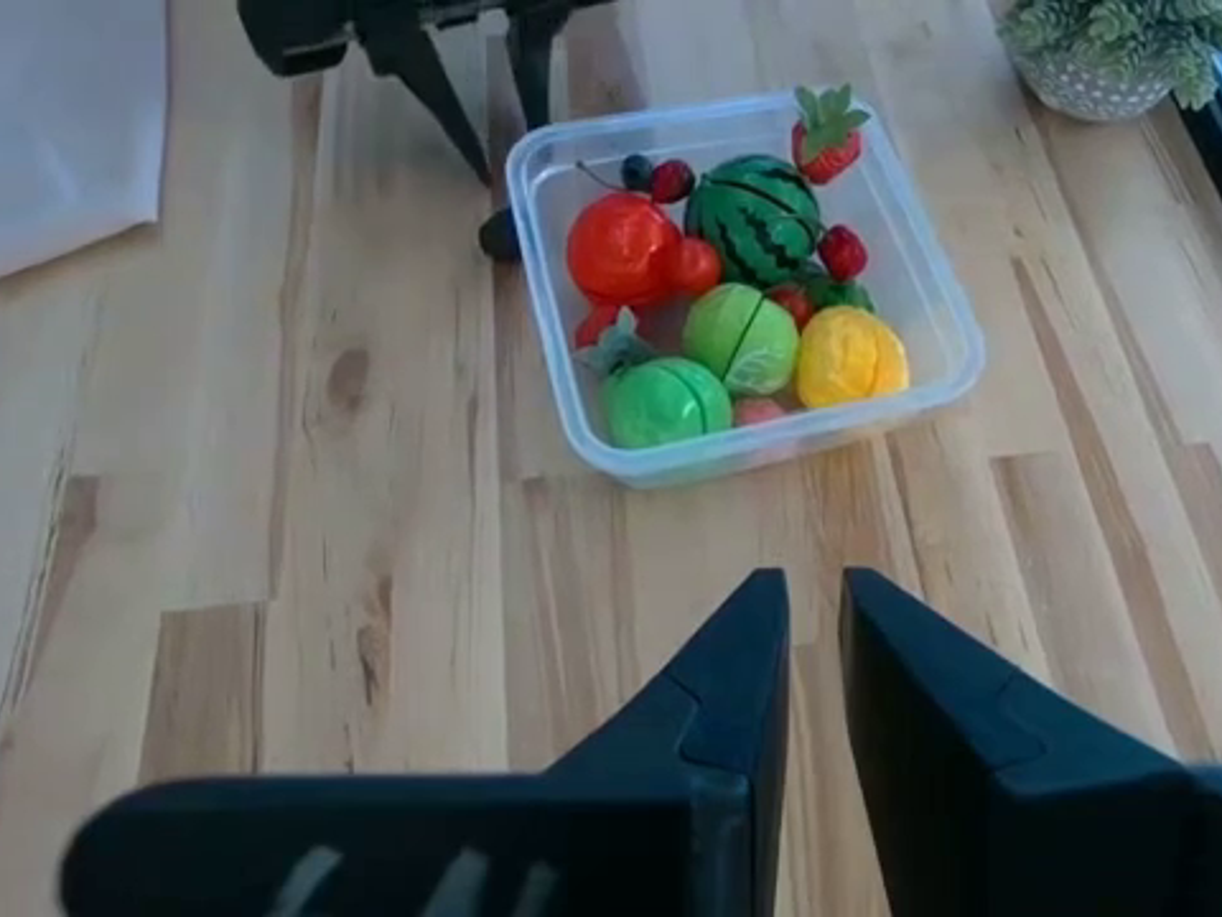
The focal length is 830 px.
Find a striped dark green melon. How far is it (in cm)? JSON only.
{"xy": [749, 212], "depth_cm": 37.7}
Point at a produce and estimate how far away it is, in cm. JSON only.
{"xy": [851, 352], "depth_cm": 37.2}
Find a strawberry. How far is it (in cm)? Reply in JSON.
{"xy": [828, 123], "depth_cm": 38.6}
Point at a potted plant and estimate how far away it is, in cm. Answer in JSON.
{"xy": [1106, 52], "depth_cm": 43.5}
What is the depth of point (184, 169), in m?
0.446
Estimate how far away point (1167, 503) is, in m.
0.403
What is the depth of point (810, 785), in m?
0.328
